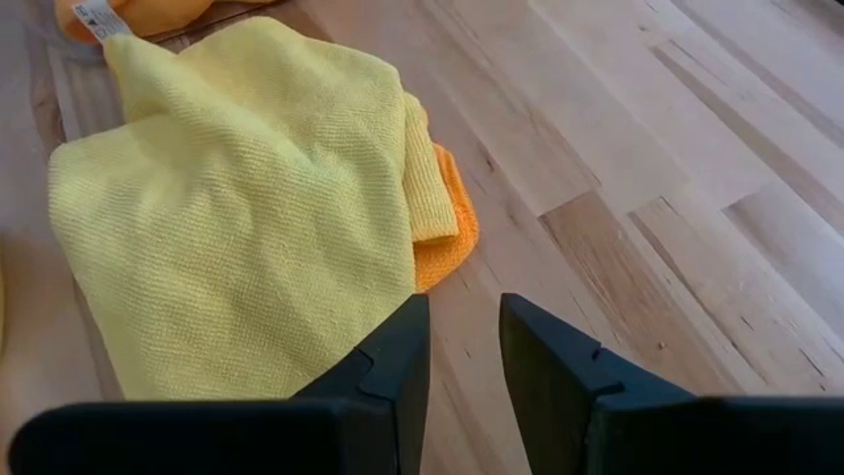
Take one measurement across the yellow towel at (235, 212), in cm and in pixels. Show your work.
Actual size ~ 16.2 cm
Edge pixels: (59, 236), (441, 184)
Apparent size = sqrt((441 - 59)**2 + (236 - 184)**2) = 386 px
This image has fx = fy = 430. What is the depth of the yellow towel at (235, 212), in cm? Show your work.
Depth = focal length * actual size / apparent size = 430 * 16.2 / 386 = 18.0 cm
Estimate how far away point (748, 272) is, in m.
0.217
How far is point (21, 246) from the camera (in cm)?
23.2
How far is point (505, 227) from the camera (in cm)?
23.1
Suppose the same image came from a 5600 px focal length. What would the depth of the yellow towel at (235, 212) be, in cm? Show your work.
Depth = focal length * actual size / apparent size = 5600 * 16.2 / 386 = 235.0 cm
